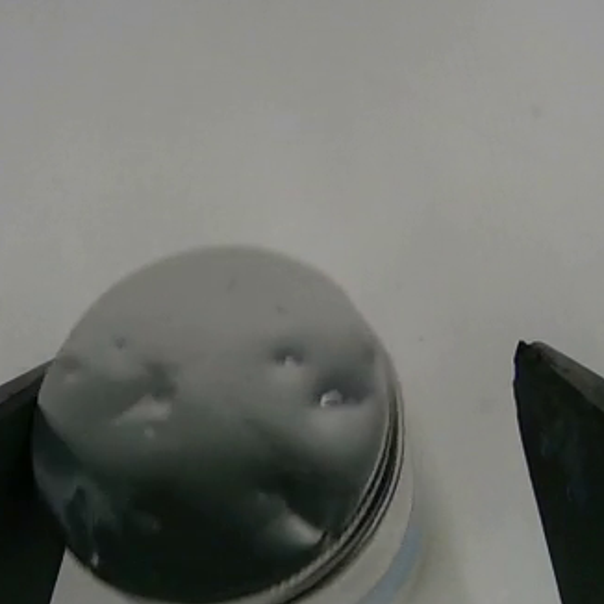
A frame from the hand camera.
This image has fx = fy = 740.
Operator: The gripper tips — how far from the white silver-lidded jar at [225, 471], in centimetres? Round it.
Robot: Approximately 5 centimetres.
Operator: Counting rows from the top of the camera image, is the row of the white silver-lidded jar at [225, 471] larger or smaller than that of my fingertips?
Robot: Larger.
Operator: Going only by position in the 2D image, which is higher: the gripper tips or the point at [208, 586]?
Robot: The gripper tips.
